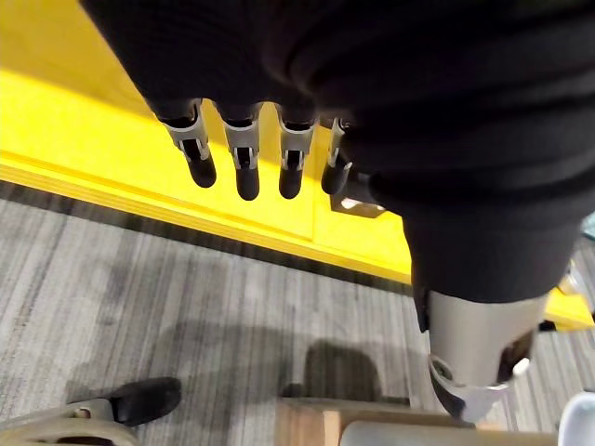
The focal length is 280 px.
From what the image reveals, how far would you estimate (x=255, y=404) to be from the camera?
54.6 cm

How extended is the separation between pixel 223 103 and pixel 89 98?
16.94 inches

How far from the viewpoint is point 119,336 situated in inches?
19.77

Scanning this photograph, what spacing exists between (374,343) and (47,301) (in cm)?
66.5

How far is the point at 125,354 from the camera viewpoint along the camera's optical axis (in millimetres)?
497

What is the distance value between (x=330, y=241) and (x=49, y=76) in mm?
472

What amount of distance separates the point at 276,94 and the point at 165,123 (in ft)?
0.20

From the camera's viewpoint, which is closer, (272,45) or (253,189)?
(272,45)

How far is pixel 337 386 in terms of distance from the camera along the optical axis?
62.0cm

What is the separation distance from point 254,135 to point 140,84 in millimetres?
64

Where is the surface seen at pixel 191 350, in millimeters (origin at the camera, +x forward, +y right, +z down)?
(537, -213, 225)

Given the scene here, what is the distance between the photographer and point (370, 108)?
0.187 ft

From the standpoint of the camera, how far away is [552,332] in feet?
3.40

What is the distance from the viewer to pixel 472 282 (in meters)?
0.07

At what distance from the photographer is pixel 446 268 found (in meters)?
0.07

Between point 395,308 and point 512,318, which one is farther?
point 395,308

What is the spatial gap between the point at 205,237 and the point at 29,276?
29.5 centimetres

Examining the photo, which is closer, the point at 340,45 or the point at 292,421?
the point at 340,45

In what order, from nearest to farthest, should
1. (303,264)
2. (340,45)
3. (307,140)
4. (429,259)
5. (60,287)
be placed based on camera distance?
(340,45) → (429,259) → (307,140) → (60,287) → (303,264)

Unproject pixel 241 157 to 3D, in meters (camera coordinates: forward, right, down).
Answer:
(0.157, -0.035, -0.042)

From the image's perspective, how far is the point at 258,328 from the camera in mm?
595

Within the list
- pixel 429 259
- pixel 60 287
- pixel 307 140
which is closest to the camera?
pixel 429 259

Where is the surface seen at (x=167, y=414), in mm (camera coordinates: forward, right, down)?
(494, -237, 318)
